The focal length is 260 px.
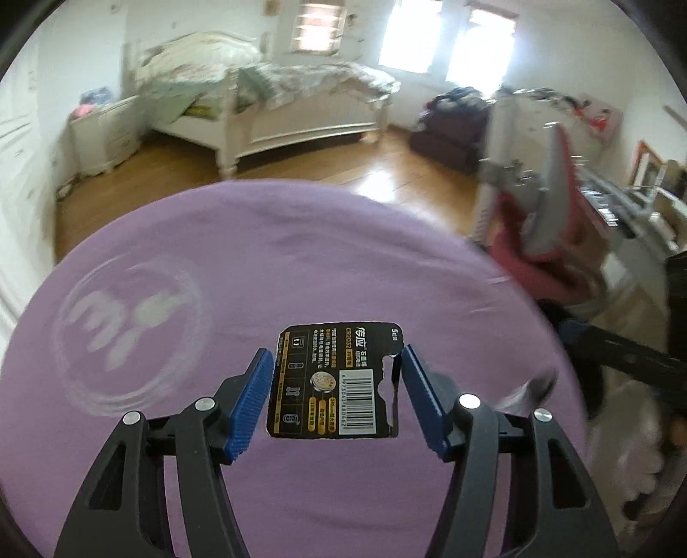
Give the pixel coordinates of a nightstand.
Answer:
[102,134]

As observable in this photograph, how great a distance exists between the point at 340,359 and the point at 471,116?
292.8 centimetres

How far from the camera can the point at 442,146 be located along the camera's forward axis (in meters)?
2.327

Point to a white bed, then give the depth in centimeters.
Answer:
(301, 116), 156.2 centimeters

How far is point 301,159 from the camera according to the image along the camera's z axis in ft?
6.018

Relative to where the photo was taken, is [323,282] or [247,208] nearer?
[323,282]

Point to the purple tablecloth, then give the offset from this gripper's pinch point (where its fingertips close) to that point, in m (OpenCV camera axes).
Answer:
[301, 265], offset (-0.032, -0.053, 0.101)

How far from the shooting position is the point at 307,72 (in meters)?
1.319

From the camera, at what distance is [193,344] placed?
0.535 ft

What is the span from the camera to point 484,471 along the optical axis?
47 mm

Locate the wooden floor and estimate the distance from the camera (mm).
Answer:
(387, 168), 2018 mm

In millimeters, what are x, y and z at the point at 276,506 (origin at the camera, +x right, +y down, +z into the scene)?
(-33, 120, 105)

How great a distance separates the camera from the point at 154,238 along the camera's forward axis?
0.714ft

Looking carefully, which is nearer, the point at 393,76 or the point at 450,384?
the point at 450,384

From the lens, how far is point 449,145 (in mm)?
2277

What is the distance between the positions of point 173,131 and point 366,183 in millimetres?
1654

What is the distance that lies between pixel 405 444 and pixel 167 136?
3.168 metres

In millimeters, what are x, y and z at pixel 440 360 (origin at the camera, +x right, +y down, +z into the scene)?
(80, 57, 188)

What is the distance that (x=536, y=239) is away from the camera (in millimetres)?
573

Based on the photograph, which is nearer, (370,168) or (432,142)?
(370,168)

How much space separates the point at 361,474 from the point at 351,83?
232.0 cm

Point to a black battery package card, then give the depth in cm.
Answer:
(335, 380), 11.2 cm
